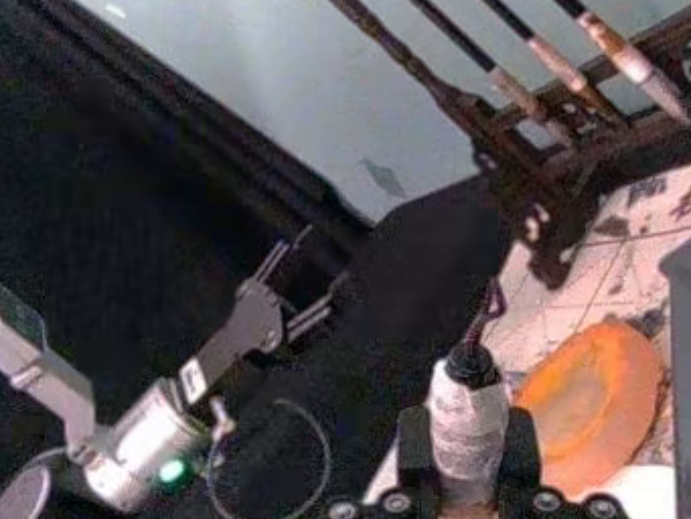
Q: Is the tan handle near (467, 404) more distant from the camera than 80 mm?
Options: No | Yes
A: Yes
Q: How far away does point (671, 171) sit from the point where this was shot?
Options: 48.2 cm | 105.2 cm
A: 48.2 cm
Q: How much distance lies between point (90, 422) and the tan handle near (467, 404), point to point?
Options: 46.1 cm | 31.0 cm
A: 46.1 cm
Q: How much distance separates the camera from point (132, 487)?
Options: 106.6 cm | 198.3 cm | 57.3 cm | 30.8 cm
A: 57.3 cm
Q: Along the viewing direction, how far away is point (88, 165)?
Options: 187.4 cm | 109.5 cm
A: 109.5 cm
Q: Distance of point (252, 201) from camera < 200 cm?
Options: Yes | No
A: Yes
